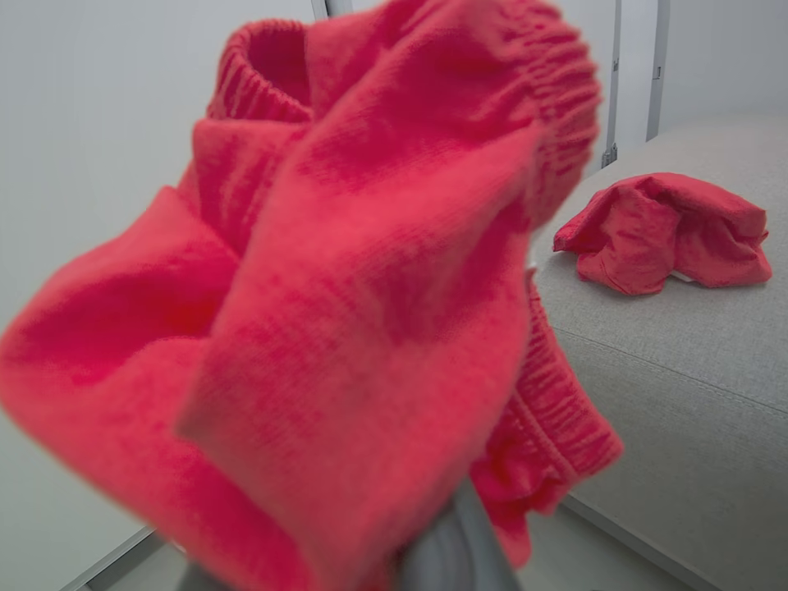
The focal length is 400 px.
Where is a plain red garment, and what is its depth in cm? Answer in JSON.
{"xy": [664, 224], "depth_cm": 38.3}
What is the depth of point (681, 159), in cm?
73.4
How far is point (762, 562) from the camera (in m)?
0.321
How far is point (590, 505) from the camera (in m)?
0.466
